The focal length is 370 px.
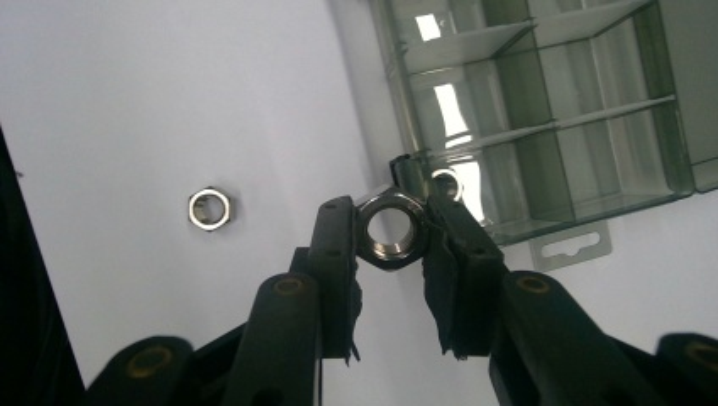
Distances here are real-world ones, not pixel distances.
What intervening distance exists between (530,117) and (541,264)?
2.91 inches

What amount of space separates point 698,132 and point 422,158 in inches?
7.06

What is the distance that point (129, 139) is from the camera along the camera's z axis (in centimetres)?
18.8

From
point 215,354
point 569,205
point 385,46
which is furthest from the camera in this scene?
point 385,46

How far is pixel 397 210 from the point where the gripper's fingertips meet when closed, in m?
0.09

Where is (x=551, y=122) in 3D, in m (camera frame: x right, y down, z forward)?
(0.090, -0.037, 0.170)

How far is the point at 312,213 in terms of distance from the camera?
199 mm

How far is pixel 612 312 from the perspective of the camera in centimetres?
22.1

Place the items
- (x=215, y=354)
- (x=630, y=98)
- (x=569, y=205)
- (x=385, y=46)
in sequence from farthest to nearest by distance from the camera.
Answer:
(x=630, y=98) > (x=385, y=46) > (x=569, y=205) > (x=215, y=354)

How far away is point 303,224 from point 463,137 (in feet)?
0.33

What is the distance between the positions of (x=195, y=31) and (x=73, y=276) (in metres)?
0.14

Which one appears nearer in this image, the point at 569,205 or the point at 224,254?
the point at 569,205

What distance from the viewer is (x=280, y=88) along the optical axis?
196 mm

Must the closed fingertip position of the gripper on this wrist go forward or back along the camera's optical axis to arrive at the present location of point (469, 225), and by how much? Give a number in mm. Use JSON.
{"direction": "back", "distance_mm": 29}

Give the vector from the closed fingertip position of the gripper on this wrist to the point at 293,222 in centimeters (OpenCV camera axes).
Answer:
(-4.4, 0.4, 8.6)

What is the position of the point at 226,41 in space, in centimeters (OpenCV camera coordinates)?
(-7.0, -8.5, 19.2)

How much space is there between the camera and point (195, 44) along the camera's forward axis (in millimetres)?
191

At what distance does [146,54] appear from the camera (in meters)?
0.19

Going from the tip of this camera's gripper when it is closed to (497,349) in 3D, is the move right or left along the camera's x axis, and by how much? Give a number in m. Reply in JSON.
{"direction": "right", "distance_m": 0.018}

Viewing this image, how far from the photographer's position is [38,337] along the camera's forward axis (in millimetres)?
203

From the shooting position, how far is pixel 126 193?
188mm

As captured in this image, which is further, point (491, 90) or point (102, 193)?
point (491, 90)

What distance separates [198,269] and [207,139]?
0.225 feet

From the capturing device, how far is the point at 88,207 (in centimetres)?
18.7

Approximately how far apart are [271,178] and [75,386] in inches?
5.95

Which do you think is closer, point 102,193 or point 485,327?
point 485,327

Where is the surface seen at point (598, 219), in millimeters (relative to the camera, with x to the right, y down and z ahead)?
(113, 8, 172)
